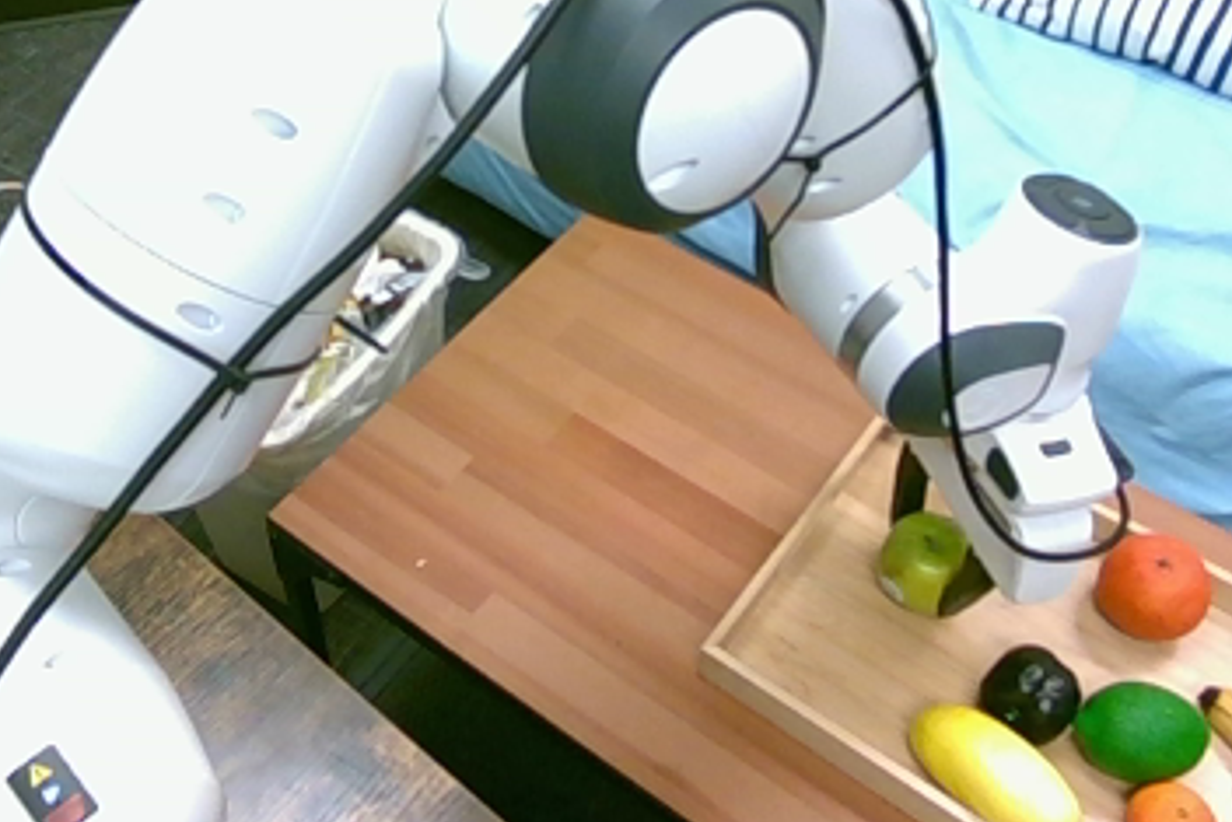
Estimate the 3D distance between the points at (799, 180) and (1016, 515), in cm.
35.8
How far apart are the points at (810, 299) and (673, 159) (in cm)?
40.6
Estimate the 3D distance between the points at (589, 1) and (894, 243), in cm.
42.2
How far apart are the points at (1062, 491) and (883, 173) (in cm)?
33.0
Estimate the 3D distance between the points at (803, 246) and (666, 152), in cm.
40.8
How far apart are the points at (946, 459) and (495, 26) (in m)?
0.604
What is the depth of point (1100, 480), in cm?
81.3
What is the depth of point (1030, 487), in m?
0.808
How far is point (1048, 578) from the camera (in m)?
0.840
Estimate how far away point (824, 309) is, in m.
0.791
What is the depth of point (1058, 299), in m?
0.754
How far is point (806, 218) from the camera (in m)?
0.615
